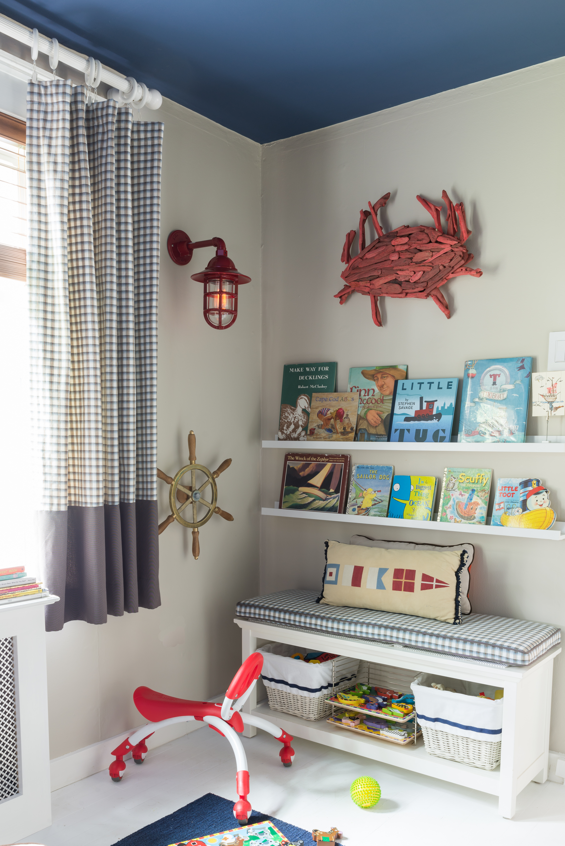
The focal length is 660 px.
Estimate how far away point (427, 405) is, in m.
2.619
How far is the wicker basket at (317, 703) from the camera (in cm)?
254.7
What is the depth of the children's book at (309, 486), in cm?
290.8
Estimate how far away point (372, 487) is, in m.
2.742
